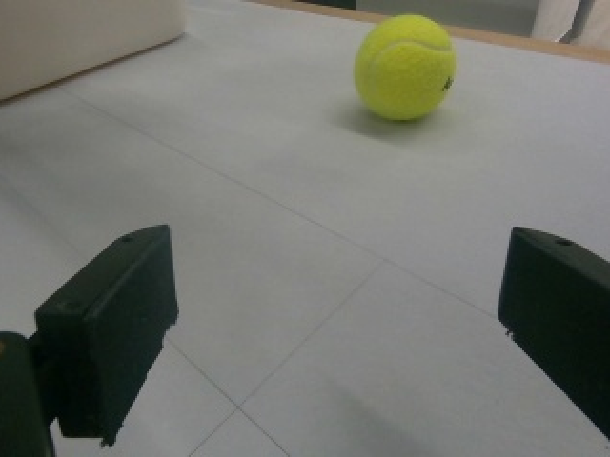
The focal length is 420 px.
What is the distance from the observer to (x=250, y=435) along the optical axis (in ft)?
0.456

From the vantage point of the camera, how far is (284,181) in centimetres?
24.7

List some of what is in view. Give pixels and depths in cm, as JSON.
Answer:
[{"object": "loose ball", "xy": [405, 65], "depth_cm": 25.0}]

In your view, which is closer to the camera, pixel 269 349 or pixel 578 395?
pixel 578 395

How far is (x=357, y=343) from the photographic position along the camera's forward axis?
0.163 meters

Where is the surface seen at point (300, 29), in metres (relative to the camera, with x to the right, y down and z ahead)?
(-0.005, -0.224, 0.464)

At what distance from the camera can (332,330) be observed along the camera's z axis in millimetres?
168

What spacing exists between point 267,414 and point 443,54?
0.225 m

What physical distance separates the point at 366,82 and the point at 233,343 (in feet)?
0.608

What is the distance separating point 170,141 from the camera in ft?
0.954

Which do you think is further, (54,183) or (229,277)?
(54,183)

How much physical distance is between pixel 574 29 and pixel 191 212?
1.753 m

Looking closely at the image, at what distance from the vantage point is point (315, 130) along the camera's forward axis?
0.291 metres

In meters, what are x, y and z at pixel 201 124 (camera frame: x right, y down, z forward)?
(-0.077, -0.077, 0.307)

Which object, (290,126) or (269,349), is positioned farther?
(290,126)

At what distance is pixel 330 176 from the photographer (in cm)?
24.9

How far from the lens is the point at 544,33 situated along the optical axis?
4.832ft

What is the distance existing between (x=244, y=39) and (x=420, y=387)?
412 millimetres
